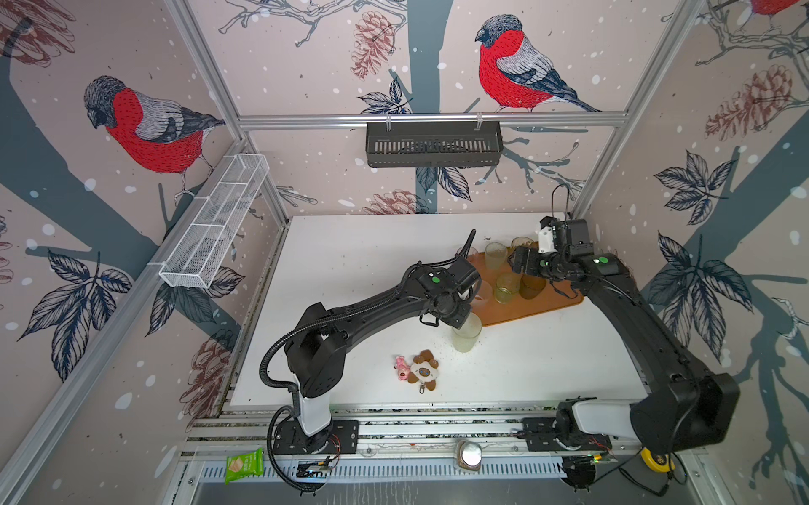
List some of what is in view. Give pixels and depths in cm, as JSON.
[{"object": "bright green clear glass", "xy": [507, 287], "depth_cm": 99.9}, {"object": "pale green textured glass", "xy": [495, 253], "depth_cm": 105.8}, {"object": "brown flower plush keychain", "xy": [424, 367], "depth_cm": 82.2}, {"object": "pink small toy", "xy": [403, 369], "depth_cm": 81.4}]
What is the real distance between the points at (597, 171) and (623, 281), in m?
0.706
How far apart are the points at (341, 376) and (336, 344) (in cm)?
9.9
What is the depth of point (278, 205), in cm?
120.2
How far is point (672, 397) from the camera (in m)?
0.390
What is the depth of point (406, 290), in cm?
56.1
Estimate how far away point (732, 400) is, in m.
0.396
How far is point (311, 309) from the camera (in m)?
0.483
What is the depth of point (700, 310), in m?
0.711
